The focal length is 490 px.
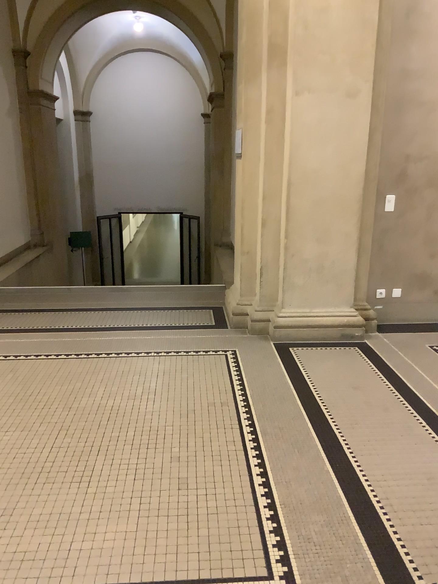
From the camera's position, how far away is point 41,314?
485 cm

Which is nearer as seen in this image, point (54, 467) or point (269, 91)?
point (54, 467)

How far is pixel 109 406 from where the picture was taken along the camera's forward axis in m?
3.15

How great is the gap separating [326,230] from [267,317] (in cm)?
93

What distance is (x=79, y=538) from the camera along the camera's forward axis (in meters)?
2.06

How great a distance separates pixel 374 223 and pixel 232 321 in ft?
5.28

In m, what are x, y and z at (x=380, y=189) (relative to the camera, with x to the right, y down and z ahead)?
(1.47, -0.87, 4.38)

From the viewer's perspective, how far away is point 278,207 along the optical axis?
13.7 ft

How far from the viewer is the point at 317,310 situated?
14.1 ft

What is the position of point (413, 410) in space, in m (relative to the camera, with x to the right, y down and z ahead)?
(1.25, 0.80, 3.11)

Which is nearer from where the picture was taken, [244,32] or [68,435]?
[68,435]

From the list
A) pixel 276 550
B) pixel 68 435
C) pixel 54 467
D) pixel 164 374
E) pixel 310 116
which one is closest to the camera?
pixel 276 550

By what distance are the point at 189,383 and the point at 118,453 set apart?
0.94 m

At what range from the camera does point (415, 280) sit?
4688 mm

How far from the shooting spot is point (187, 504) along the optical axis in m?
2.26

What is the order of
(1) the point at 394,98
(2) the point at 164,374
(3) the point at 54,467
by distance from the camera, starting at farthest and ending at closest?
(1) the point at 394,98 > (2) the point at 164,374 > (3) the point at 54,467

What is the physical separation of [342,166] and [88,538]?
326 cm

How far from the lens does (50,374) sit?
3.61m

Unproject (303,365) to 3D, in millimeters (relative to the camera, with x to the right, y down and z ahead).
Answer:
(666, 620, 3785)

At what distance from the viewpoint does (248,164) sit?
4406mm

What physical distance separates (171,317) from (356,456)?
263cm

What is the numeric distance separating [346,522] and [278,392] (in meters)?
1.25
